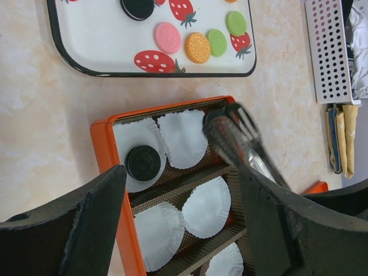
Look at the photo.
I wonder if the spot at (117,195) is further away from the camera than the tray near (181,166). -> No.
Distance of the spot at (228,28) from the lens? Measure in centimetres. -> Roughly 44.6 centimetres.
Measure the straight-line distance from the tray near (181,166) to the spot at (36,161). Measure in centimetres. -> Roughly 18.4 centimetres.
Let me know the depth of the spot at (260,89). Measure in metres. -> Roughly 0.508 metres.
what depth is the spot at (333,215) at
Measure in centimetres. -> Roughly 7.7 centimetres.
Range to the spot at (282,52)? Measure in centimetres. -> Roughly 56.6 centimetres.
